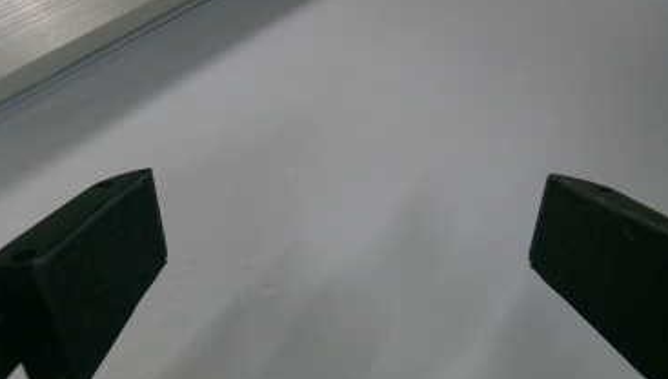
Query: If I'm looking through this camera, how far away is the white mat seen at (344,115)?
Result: Around 17.9 centimeters.
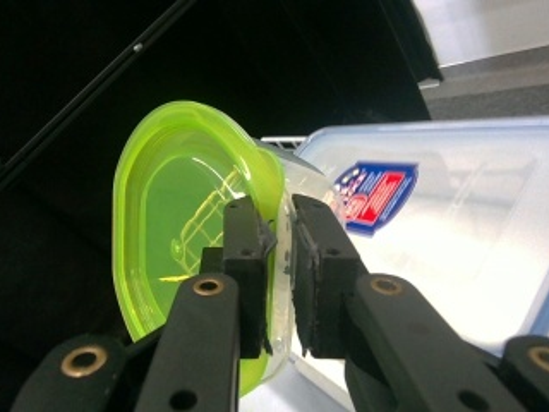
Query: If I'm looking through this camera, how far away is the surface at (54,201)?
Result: Around 107.3 centimeters.
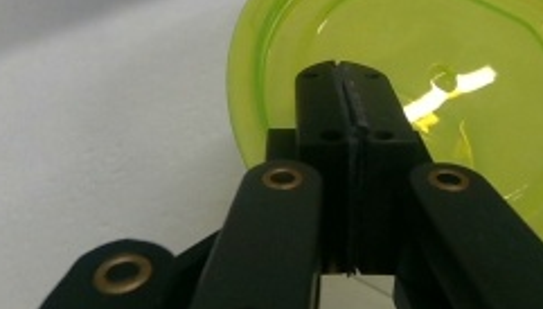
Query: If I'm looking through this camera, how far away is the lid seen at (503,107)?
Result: Around 16.4 centimeters.
